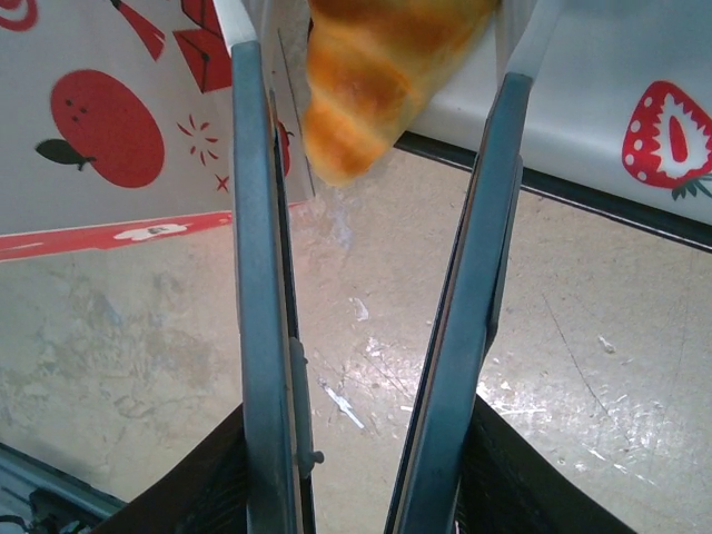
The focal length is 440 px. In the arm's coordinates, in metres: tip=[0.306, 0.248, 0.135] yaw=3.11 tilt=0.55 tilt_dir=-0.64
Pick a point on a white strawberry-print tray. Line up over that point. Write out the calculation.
White strawberry-print tray: pixel (601, 90)
Spot straight below the gripper: (362, 413)
Error right in the image: about 0.043 m
Error up in the image: about 0.083 m
Image right, in the arm's axes = (cos(yaw), sin(yaw)) = (cos(3.11), sin(3.11)) = (-1.000, 0.032)
Image up, in the arm's axes = (-sin(yaw), cos(yaw)) = (-0.032, -1.000)
Move = error right * image right + error up * image up = 0.043 * (-1.000, 0.032) + 0.083 * (-0.032, -1.000) = (-0.046, -0.082) m
Goal = tip + move = (0.306, 0.248) + (-0.046, -0.082) = (0.260, 0.166) m
Length of the move = sqrt((-0.046)^2 + (-0.082)^2) = 0.094 m
Lined up to begin with (within 0.02 m)? 0.094 >= 0.02, so no
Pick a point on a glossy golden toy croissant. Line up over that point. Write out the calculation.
Glossy golden toy croissant: pixel (373, 78)
Spot straight below the gripper: (362, 413)
Error right in the image: about -0.032 m (as if seen from straight overhead; perspective puts the point's pixel right of the landing spot)
Error up in the image: about 0.088 m
Image right, in the arm's axes = (cos(yaw), sin(yaw)) = (cos(3.11), sin(3.11)) = (-1.000, 0.032)
Image up, in the arm's axes = (-sin(yaw), cos(yaw)) = (-0.032, -1.000)
Move = error right * image right + error up * image up = -0.032 * (-1.000, 0.032) + 0.088 * (-0.032, -1.000) = (0.029, -0.089) m
Goal = tip + move = (0.306, 0.248) + (0.029, -0.089) = (0.335, 0.159) m
Length of the move = sqrt(0.029^2 + (-0.089)^2) = 0.094 m
Lined up to begin with (within 0.02 m)? 0.094 >= 0.02, so no
